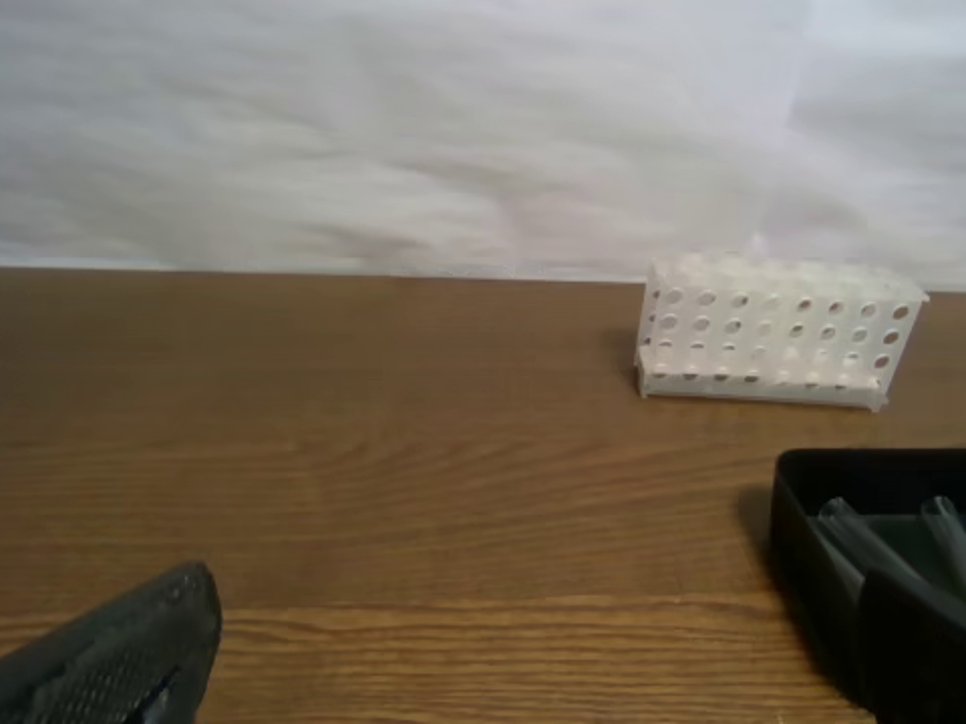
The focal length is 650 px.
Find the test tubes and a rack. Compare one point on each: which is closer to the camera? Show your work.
Test tubes: at (958, 560), depth ≈ 34.3 cm
Rack: at (775, 330), depth ≈ 46.1 cm
Depths: 34.3 < 46.1
Closer to the camera: test tubes
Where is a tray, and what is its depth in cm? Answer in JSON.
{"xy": [810, 544], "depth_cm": 30.6}
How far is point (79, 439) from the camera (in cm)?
39.1
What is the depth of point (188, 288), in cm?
58.1
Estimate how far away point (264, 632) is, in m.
0.285
